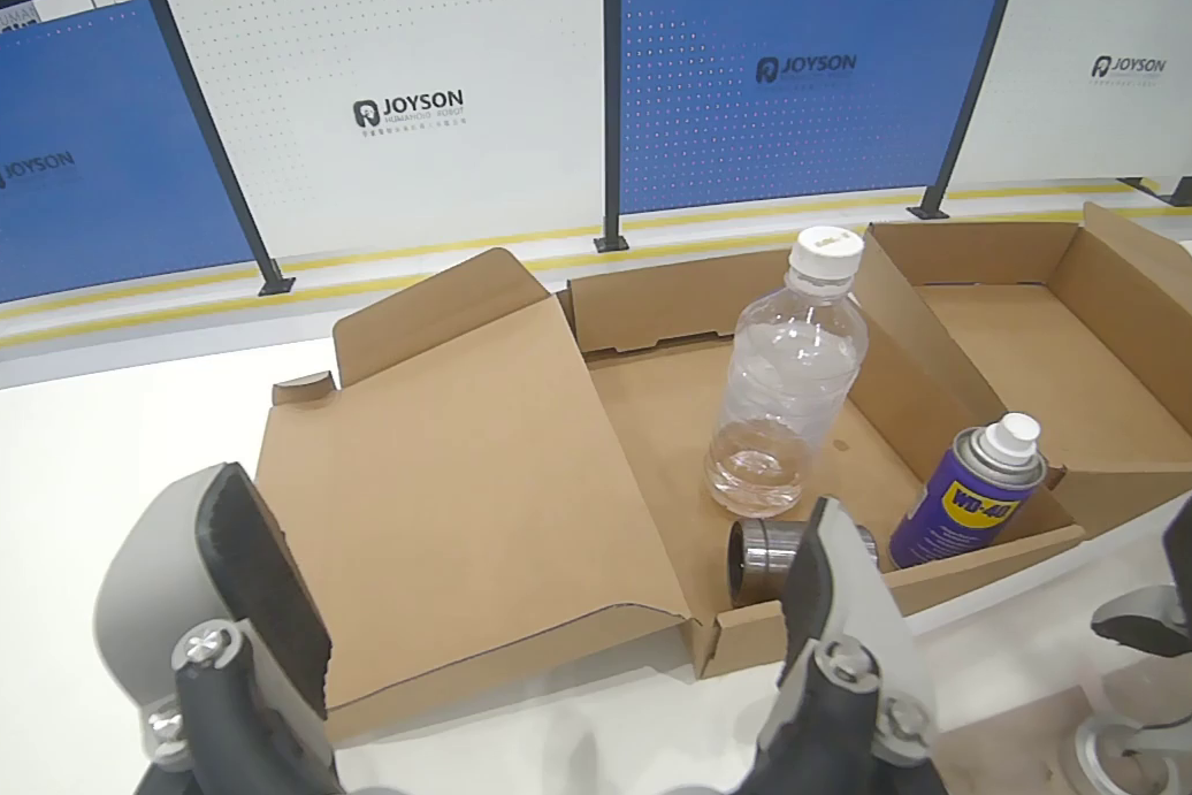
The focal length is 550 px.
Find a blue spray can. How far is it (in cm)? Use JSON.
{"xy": [991, 466], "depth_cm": 26.3}
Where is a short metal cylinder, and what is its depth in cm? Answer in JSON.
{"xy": [761, 547], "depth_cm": 29.7}
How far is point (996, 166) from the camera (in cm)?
218.4
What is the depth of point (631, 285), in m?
0.468
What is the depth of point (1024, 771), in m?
0.254
